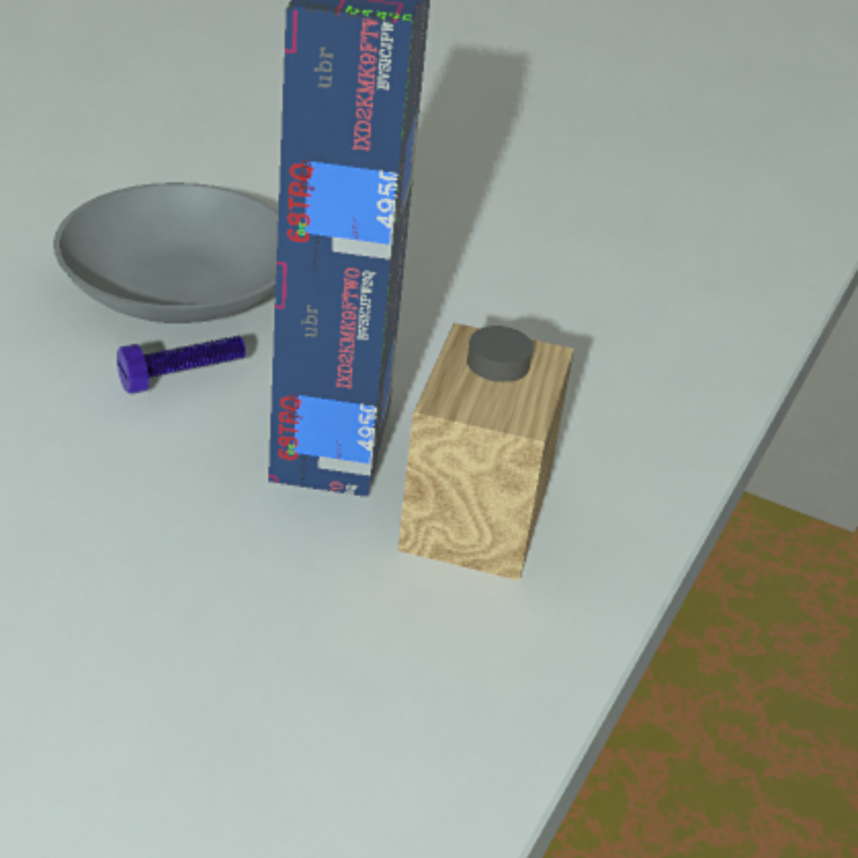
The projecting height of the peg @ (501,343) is 0.010 meters.
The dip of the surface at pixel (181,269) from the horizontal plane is 0°.
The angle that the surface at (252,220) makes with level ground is 54°.
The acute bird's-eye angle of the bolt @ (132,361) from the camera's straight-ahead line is 59°.
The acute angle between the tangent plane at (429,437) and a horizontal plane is 90°.
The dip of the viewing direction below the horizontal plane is 38°.
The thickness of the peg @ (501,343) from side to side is 0.026 meters.
